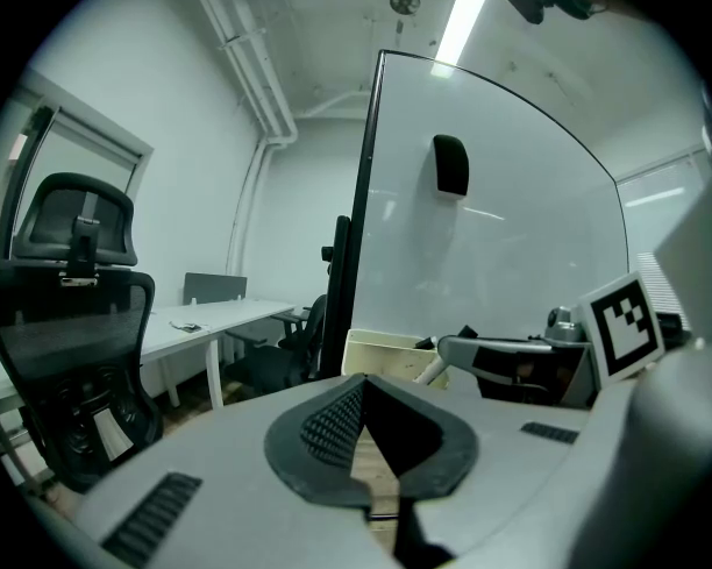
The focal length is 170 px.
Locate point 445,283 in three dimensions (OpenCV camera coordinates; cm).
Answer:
(13.9, -0.2, 25.6)

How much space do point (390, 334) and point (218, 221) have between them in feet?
6.531

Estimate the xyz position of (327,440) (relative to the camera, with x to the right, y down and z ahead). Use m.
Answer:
(-0.013, 0.070, 0.063)

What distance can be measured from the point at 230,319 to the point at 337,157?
6.870 ft

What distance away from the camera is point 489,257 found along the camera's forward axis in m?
0.253

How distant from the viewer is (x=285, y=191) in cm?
195.3

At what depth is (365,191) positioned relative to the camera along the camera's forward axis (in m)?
0.259

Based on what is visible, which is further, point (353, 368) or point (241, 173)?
point (241, 173)

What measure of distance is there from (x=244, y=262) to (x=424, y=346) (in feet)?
7.329

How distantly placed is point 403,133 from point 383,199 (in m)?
0.149

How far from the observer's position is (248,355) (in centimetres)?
91.9

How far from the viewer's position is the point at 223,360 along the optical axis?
1641 mm

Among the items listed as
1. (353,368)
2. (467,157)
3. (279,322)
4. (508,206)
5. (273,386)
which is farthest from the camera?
(279,322)

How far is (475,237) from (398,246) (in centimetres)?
13.6

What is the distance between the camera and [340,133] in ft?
6.257

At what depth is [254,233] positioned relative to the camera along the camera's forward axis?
196.0 cm

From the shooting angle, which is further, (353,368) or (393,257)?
(393,257)

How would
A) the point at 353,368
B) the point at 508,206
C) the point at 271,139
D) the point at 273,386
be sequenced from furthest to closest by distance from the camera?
the point at 271,139 → the point at 273,386 → the point at 508,206 → the point at 353,368

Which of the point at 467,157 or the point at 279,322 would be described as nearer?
the point at 467,157

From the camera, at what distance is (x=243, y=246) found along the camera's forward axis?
1.875 meters

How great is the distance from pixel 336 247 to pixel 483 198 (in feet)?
0.893

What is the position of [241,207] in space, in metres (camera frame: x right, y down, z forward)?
(-1.302, -0.874, 1.721)

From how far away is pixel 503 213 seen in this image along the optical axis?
0.252m
